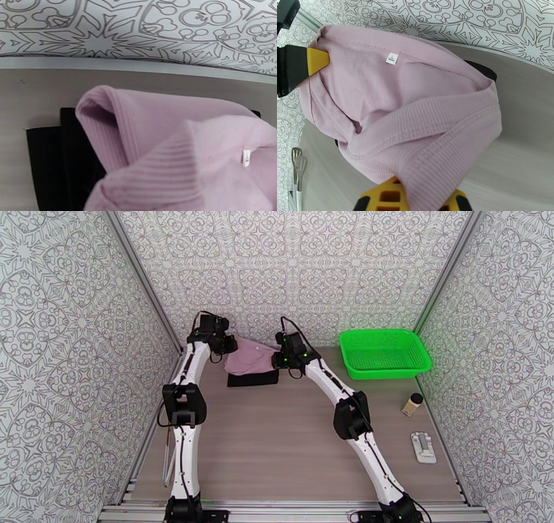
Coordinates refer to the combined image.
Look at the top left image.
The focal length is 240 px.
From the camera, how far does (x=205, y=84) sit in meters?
0.269

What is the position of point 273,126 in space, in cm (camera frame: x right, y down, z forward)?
(19.0, 2.7, 29.6)

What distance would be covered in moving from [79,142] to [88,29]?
0.309 ft

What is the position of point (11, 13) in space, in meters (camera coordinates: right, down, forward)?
(-0.098, -0.072, 0.153)

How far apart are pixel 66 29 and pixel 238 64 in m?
0.211

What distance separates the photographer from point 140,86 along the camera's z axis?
239 mm

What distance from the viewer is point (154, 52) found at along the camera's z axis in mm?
241

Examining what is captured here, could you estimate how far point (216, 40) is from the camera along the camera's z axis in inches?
8.96

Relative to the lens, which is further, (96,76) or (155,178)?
(96,76)

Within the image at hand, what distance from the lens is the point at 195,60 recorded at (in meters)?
0.263

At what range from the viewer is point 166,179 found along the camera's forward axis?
0.066 m

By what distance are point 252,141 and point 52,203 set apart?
0.166 m

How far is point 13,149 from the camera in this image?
180mm

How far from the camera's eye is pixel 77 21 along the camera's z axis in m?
0.180

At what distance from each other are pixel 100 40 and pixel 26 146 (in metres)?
0.114

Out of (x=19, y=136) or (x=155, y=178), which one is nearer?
(x=155, y=178)

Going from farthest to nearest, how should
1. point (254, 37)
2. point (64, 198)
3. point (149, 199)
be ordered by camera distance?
point (254, 37), point (64, 198), point (149, 199)
